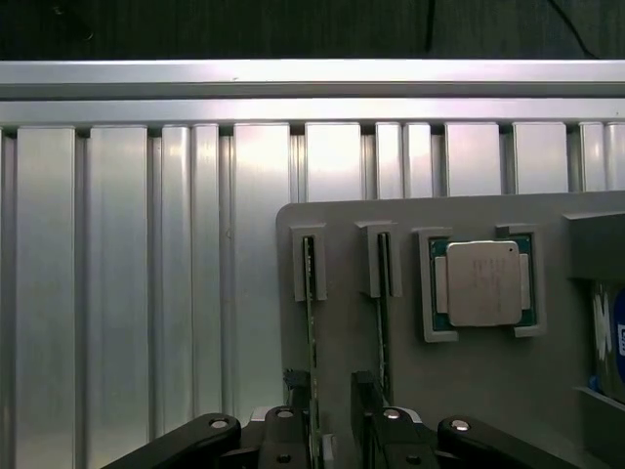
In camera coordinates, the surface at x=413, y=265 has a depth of 8.0 inches.
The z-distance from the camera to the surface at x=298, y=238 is 7.4 inches.
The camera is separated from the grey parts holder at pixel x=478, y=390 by 8.1 inches.
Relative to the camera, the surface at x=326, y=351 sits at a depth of 7.9 inches.
